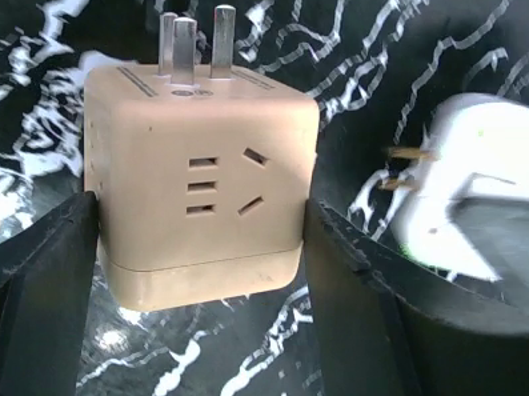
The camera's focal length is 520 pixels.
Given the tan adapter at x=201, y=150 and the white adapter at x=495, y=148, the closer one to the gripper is the tan adapter.
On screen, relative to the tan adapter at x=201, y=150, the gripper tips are lower.
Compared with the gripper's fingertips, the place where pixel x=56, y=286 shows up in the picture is lower.
